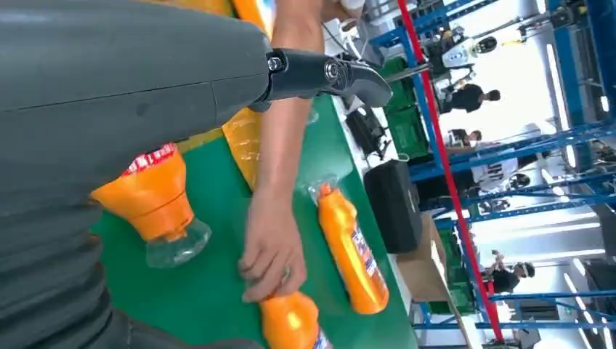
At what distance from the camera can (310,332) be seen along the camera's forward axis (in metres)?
0.393

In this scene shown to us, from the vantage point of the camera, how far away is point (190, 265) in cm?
34.5

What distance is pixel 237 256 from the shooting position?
1.344 ft

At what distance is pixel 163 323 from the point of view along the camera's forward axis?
299 millimetres

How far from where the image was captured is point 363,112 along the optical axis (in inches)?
37.88

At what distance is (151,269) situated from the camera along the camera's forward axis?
30.4 cm

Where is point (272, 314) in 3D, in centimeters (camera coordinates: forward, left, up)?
(38.2, 5.0, -17.0)

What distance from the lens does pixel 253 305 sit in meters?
0.410

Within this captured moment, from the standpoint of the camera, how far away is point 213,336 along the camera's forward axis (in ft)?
1.129

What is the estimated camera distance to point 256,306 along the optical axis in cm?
41.5
